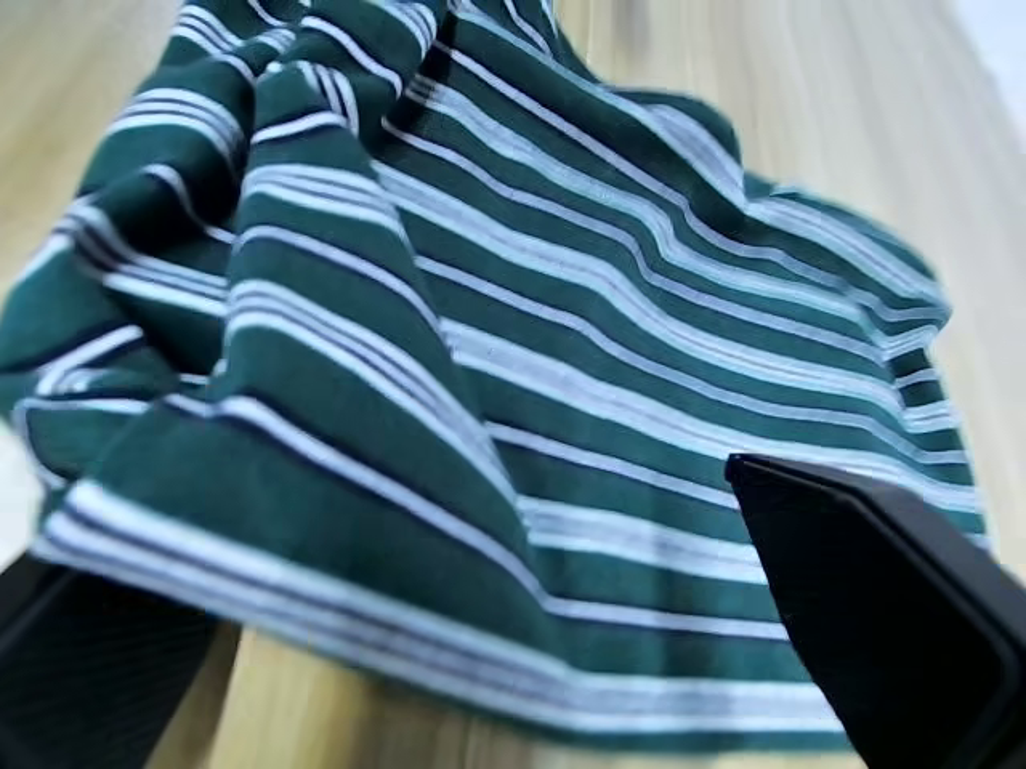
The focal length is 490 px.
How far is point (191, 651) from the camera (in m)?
0.067
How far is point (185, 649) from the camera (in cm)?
6.6
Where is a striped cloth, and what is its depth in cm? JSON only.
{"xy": [481, 369], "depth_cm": 12.8}
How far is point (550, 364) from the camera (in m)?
0.131
